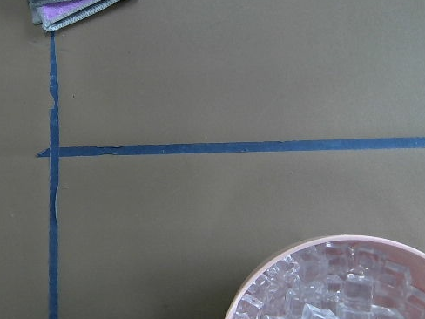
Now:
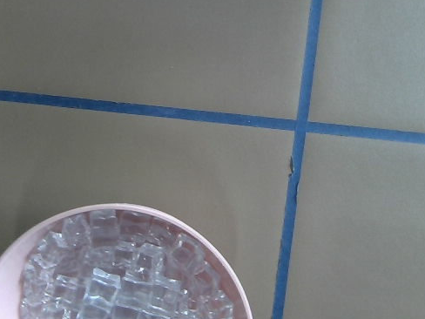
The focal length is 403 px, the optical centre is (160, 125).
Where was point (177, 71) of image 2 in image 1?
[336, 104]
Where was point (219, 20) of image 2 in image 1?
[369, 52]
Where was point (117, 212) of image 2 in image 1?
[320, 245]
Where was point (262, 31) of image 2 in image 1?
[413, 56]
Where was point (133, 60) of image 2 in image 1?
[292, 100]
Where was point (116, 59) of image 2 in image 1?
[275, 101]
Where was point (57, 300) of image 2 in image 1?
out of view
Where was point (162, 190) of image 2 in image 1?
[340, 221]
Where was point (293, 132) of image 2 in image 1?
out of view
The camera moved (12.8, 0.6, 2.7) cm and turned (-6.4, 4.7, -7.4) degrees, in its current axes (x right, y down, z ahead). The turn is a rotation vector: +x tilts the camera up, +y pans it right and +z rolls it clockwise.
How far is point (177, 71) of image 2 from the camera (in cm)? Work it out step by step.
Same point in image 1: (336, 104)
Lens distortion: small
With the camera's turn undone = (336, 104) rotated by (6.4, -4.7, 7.4) degrees = (303, 80)
Disparity in x = 303 - 177 = 126 px
Pixels from centre = 303 - 160 = 143 px
Depth = (focal length * move right - pixels from centre * move ahead) / disparity = (403 * 12.8 - 143 * 2.7) / 126 = (5158.4 - 386.1) / 126 = 4772.3 / 126 = 37.9 cm
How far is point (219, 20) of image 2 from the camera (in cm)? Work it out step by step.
Same point in image 1: (369, 52)
Lens distortion: small
With the camera's turn undone = (369, 52) rotated by (6.4, -4.7, 7.4) degrees = (343, 34)
Disparity in x = 343 - 219 = 124 px
Pixels from centre = 343 - 160 = 183 px
Depth = (focal length * move right - pixels from centre * move ahead) / disparity = (403 * 12.8 - 183 * 2.7) / 124 = (5158.4 - 494.1) / 124 = 4664.3 / 124 = 37.6 cm
